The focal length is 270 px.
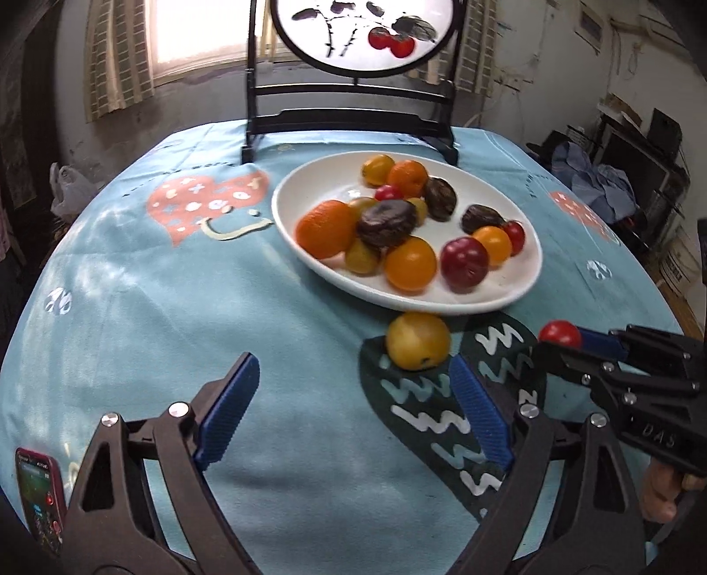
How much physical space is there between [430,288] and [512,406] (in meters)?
0.133

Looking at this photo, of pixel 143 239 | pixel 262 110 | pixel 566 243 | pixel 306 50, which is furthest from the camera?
pixel 262 110

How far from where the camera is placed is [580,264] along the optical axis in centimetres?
24.1

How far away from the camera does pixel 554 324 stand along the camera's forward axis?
0.416 ft

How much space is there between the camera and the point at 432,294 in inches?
7.68

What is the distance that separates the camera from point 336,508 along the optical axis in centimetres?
10.1

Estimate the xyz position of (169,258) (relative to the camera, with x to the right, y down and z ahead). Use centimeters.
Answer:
(-16.4, -2.0, 20.1)

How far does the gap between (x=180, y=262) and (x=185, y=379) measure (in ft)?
0.356

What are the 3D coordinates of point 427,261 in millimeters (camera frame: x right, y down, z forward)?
(49, -13, 178)

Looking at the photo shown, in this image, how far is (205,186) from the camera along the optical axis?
28.0 cm

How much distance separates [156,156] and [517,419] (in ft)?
1.899

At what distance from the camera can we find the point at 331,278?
16.3 cm

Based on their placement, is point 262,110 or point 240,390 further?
point 262,110

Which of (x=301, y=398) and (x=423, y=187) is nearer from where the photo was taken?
(x=301, y=398)

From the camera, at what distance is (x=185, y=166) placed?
0.333 meters

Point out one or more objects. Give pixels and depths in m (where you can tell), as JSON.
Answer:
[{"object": "red case", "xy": [39, 500]}, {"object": "light blue printed tablecloth", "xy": [132, 309], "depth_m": 0.161}]

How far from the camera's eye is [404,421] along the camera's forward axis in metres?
0.140

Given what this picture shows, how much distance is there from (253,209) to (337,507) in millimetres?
264
